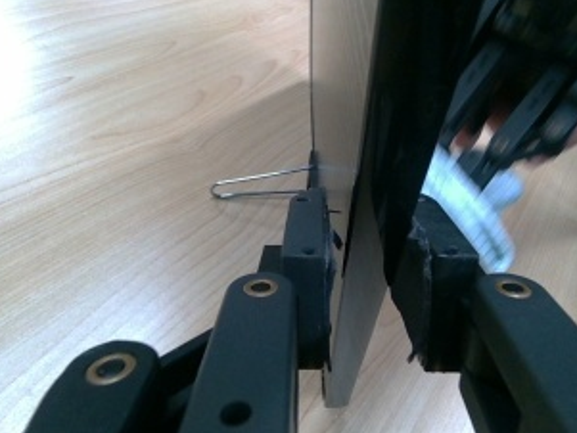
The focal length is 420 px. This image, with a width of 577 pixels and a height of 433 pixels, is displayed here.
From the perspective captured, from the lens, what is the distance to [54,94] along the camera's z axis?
0.993ft

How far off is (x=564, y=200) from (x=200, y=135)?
0.361 meters

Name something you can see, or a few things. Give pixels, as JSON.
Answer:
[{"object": "wire stand", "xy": [259, 181]}]

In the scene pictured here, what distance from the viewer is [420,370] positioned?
0.839 ft

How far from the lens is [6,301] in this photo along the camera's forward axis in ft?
0.713

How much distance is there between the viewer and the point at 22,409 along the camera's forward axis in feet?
0.634

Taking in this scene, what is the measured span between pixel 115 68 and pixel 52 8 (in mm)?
83

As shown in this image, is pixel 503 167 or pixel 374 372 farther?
pixel 374 372

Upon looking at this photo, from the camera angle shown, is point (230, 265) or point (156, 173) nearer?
point (230, 265)

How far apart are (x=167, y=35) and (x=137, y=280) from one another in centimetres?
24.1

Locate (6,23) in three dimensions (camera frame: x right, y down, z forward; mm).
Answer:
(-212, -146, 330)

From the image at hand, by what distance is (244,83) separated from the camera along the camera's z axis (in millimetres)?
369

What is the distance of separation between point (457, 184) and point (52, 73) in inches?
11.77

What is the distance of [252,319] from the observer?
0.067 metres

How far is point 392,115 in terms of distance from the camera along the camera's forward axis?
2.61 inches

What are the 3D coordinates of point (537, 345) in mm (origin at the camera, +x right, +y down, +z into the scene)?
(36, 19, 58)

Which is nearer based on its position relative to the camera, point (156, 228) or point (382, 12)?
point (382, 12)

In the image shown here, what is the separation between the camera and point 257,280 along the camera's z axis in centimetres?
7.6
